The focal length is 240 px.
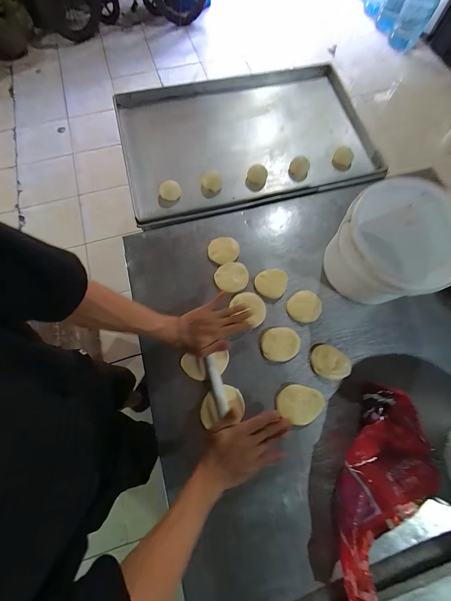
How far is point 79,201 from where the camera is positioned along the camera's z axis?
167.6 centimetres

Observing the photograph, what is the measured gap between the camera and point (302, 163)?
0.68 m

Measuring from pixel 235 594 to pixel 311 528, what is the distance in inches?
6.21

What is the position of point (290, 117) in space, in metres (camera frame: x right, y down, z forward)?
(0.196, -0.557, 0.737)

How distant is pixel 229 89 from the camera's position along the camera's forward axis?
30.13 inches

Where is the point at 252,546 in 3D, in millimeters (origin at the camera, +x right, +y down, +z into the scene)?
(47, 423, 417)

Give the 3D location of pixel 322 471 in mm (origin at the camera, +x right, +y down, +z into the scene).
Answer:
(182, 320, 453)

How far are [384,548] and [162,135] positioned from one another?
106.8cm

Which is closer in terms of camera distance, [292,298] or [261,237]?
[292,298]

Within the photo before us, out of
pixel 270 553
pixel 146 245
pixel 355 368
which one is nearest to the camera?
pixel 270 553

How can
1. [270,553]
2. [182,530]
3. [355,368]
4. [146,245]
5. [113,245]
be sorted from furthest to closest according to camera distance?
[113,245]
[146,245]
[355,368]
[270,553]
[182,530]

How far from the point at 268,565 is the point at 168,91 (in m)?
1.18

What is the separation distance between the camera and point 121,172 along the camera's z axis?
1.62 meters

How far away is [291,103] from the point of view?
0.75 metres

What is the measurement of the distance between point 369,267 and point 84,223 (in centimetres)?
171.1

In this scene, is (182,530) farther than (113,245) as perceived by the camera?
No

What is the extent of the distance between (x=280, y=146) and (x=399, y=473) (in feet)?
2.71

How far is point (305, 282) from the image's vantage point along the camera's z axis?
22.77 inches

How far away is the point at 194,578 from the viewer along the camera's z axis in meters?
0.39

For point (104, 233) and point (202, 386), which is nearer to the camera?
point (202, 386)

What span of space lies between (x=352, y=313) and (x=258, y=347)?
9.20 inches

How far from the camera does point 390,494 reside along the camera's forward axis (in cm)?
39.6

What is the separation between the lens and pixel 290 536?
420mm
